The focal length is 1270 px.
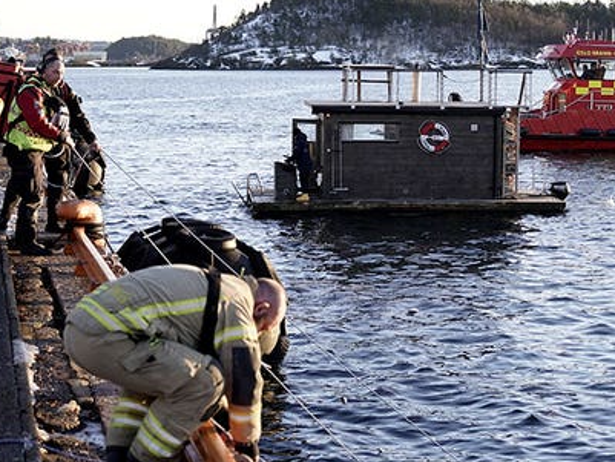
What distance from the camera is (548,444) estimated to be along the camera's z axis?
12.0 meters

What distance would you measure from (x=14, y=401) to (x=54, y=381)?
1426 mm

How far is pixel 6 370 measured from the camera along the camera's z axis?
28.6ft

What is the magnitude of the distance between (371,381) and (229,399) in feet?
24.0

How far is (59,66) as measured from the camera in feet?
45.2

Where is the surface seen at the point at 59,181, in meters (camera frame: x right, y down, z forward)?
(-3.00, -0.60, 15.65)

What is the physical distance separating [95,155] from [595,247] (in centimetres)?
950

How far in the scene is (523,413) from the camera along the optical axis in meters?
13.0

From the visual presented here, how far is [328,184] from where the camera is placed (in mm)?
25549

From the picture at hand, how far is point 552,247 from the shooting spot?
23.7m

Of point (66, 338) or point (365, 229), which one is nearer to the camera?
point (66, 338)

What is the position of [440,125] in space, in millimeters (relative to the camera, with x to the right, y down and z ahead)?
(2677, -2124, 25350)

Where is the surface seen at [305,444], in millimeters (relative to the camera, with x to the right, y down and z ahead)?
(-10, 1960, 11770)

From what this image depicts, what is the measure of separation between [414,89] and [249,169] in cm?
1430

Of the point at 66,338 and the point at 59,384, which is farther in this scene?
the point at 59,384

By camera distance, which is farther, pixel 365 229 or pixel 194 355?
pixel 365 229

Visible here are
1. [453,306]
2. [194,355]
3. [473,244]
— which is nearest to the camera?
[194,355]

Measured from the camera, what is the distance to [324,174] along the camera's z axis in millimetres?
25598

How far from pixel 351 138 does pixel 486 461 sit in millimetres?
14581

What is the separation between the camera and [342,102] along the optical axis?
25634 mm

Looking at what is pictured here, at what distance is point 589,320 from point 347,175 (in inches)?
349

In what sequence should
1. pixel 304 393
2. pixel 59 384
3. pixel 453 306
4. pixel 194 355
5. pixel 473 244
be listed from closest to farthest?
pixel 194 355, pixel 59 384, pixel 304 393, pixel 453 306, pixel 473 244

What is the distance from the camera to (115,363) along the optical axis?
678 centimetres
